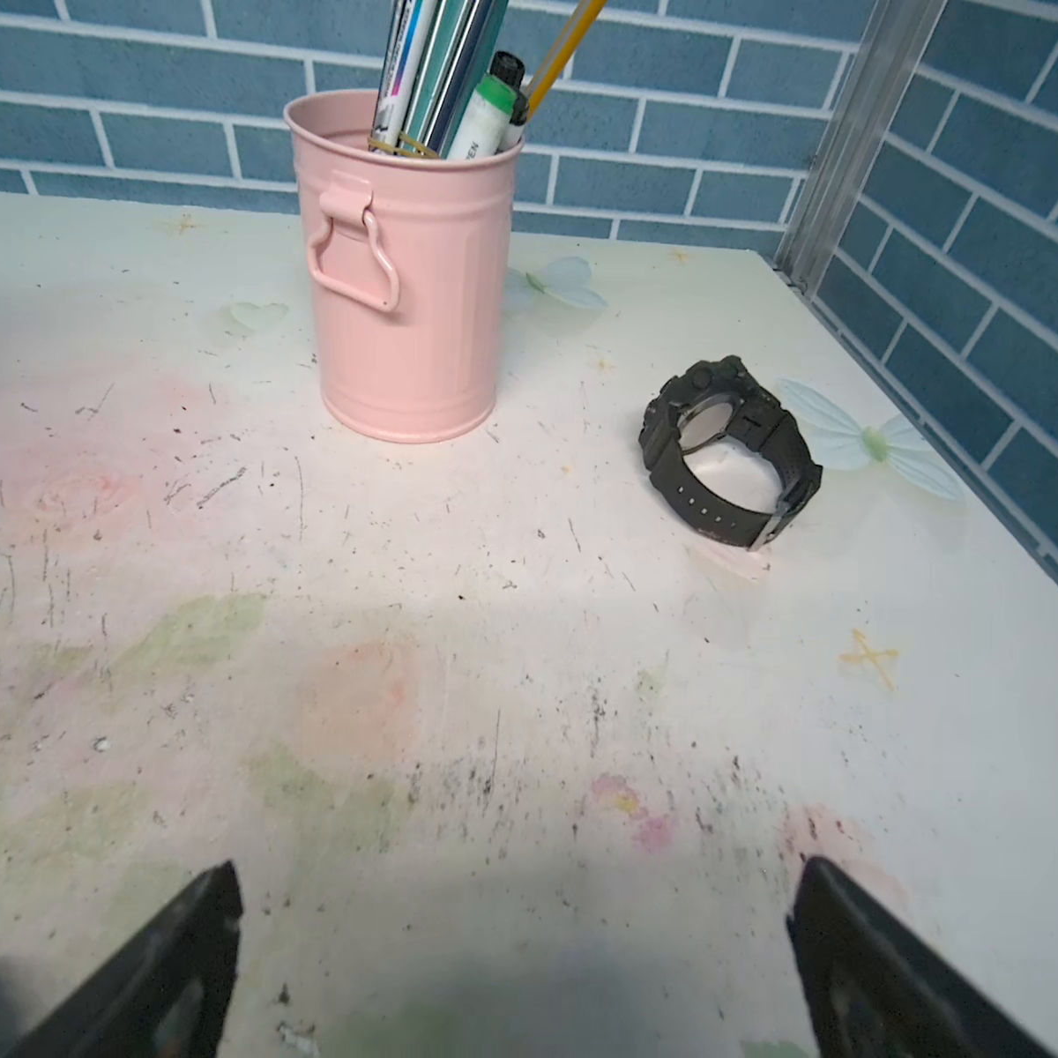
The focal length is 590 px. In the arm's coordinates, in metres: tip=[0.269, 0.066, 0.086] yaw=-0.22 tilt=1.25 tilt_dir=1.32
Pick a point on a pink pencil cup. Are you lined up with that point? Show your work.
Pink pencil cup: pixel (406, 222)
Spot straight below the gripper: (476, 999)
Offset right in the image: about -0.040 m
Offset up in the image: about 0.214 m
Image right, in the arm's axes = (cos(yaw), sin(yaw)) = (cos(-0.22), sin(-0.22)) = (0.976, -0.218)
Image up, in the arm's axes = (-sin(yaw), cos(yaw)) = (0.218, 0.976)
Move = offset right * image right + offset up * image up = -0.040 * (0.976, -0.218) + 0.214 * (0.218, 0.976) = (0.008, 0.218) m
Target = tip + move = (0.269, 0.066) + (0.008, 0.218) = (0.277, 0.284) m
Length of the move = sqrt(0.008^2 + 0.218^2) = 0.218 m
Lined up (within 0.02 m)? 0.218 >= 0.02, so no
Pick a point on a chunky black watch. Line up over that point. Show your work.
Chunky black watch: pixel (717, 387)
Spot straight below the gripper: (476, 999)
Offset right in the image: about 0.103 m
Offset up in the image: about 0.216 m
Image right, in the arm's axes = (cos(yaw), sin(yaw)) = (cos(-0.22), sin(-0.22)) = (0.976, -0.218)
Image up, in the arm's axes = (-sin(yaw), cos(yaw)) = (0.218, 0.976)
Move = offset right * image right + offset up * image up = 0.103 * (0.976, -0.218) + 0.216 * (0.218, 0.976) = (0.148, 0.188) m
Target = tip + move = (0.269, 0.066) + (0.148, 0.188) = (0.417, 0.254) m
Length of the move = sqrt(0.148^2 + 0.188^2) = 0.239 m
Lined up already (within 0.02 m)? 0.239 >= 0.02, so no
